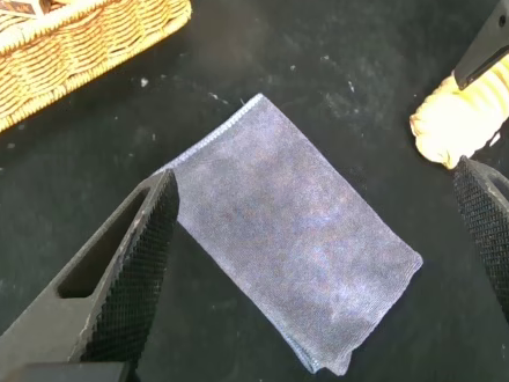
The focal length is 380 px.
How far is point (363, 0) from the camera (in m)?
0.38
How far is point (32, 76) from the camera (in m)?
0.24
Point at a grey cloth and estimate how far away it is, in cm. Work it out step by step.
Position in the image: (275, 214)
Edges: (200, 142), (376, 325)
Span in the image = √((376 − 200)² + (325 − 142)²) = 254 px
Real span ≈ 17.8 cm
Distance from the camera = focal length × real span ÷ span in the image = 380 × 17.8 ÷ 254 = 26.6 cm
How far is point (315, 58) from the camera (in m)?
0.34
